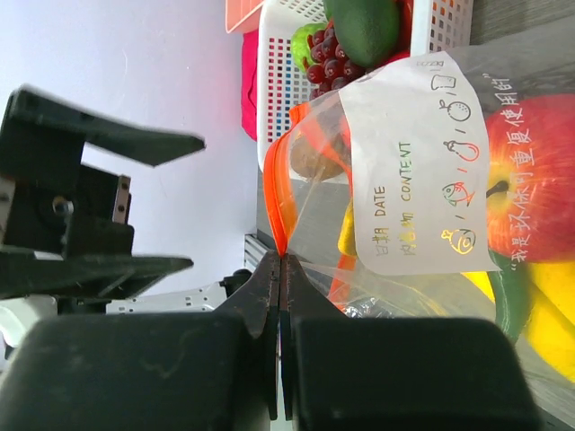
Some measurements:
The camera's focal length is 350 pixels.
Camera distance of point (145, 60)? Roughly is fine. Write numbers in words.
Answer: thirty-one inches
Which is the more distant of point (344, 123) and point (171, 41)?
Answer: point (171, 41)
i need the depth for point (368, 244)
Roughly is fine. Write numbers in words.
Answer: five inches
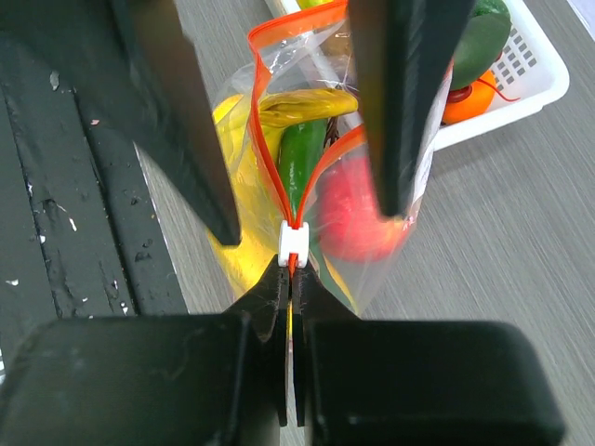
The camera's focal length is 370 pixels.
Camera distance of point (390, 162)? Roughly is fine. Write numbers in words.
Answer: four inches
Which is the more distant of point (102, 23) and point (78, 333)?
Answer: point (102, 23)
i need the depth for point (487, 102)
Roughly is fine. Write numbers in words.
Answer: sixteen inches
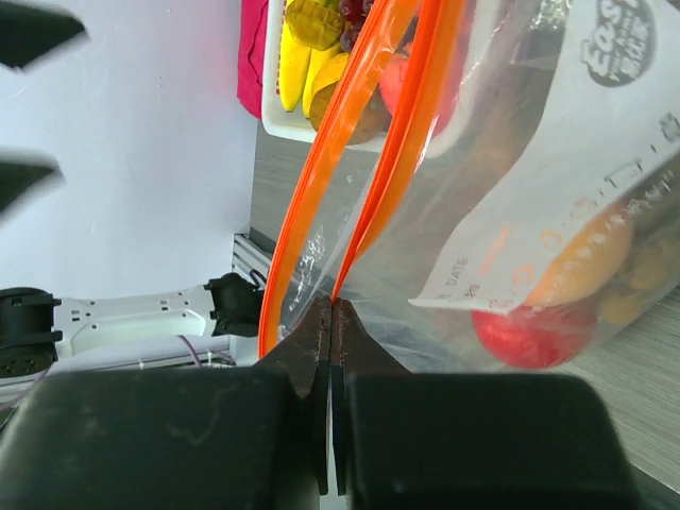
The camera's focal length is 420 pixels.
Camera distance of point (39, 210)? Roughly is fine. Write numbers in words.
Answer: twenty-nine inches
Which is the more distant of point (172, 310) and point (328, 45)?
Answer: point (172, 310)
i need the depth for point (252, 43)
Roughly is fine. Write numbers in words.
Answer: twenty-nine inches
